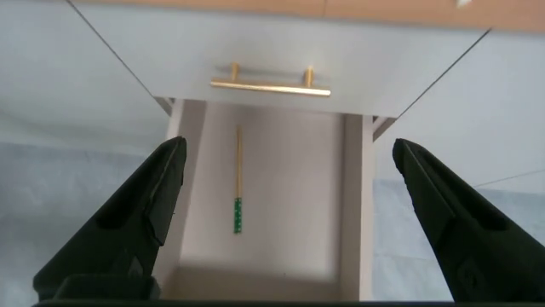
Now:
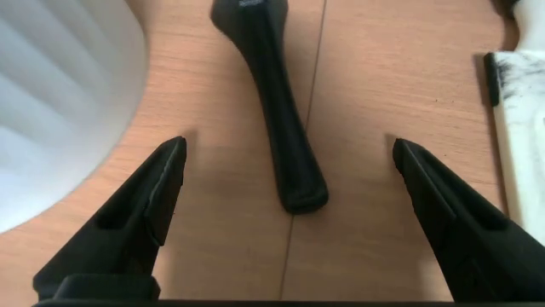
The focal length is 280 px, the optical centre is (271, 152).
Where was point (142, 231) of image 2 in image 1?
on the gripper
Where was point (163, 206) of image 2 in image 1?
on the gripper
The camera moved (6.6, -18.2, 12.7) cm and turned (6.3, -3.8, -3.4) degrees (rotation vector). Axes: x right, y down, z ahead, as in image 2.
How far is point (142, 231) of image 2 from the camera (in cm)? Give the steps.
Match in image 1: it moves with the camera, so can't triangulate
Estimated depth: about 8.2 cm
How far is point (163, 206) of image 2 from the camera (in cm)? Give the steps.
Match in image 1: it moves with the camera, so can't triangulate
Estimated depth: about 9.8 cm
